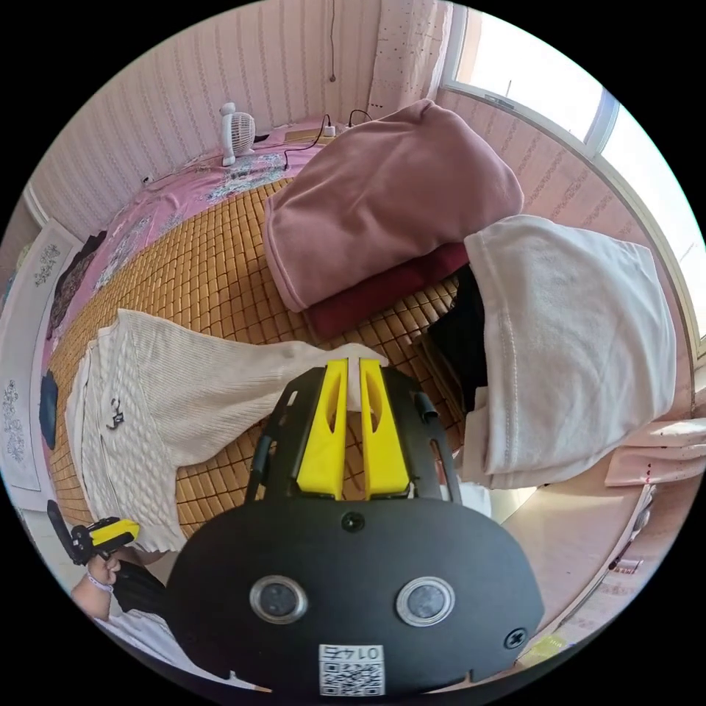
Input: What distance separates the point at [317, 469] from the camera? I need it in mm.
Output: 62 millimetres
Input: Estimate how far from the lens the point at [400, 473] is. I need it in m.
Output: 0.060 metres
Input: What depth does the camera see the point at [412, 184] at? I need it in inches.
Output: 6.2 inches
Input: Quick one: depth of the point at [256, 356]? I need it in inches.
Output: 10.8 inches
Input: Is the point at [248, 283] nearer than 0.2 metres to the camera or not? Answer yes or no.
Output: no
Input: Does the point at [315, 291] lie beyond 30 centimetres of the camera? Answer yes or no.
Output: no
